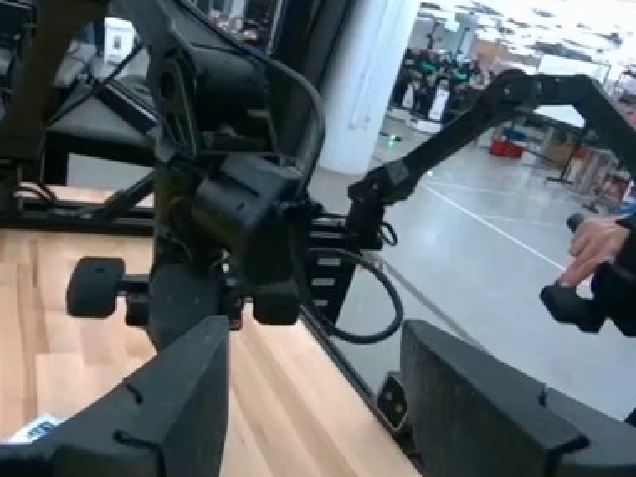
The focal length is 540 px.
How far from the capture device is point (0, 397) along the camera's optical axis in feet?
1.408

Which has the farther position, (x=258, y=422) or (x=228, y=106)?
(x=258, y=422)

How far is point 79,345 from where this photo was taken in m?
0.514

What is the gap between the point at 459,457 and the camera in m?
0.082

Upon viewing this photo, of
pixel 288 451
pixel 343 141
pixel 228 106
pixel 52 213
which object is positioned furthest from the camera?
pixel 343 141

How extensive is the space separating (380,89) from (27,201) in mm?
3168

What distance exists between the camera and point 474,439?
0.078 meters

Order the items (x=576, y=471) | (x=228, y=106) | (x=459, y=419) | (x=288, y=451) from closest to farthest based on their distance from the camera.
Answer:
1. (x=576, y=471)
2. (x=459, y=419)
3. (x=228, y=106)
4. (x=288, y=451)

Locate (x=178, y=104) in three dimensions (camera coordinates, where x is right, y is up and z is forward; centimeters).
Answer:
(-8.5, 8.1, 32.3)

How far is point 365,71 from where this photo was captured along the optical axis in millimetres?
3582

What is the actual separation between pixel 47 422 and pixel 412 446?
1.085 feet

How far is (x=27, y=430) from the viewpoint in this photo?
41.0cm

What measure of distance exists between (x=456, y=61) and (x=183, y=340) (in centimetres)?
501.6

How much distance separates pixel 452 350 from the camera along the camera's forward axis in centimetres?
9.1

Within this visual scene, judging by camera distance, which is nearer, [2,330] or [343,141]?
[2,330]

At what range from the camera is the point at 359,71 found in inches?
141.21

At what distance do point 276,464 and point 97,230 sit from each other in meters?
0.436

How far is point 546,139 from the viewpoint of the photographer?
493.9cm

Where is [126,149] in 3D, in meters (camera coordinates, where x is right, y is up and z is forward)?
(-0.359, 0.166, 0.988)

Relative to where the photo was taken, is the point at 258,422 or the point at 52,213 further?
the point at 52,213

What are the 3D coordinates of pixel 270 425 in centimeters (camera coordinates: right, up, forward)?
(-4.5, -17.3, 49.7)

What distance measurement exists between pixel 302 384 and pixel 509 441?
515mm

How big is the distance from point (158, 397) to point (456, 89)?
5003mm
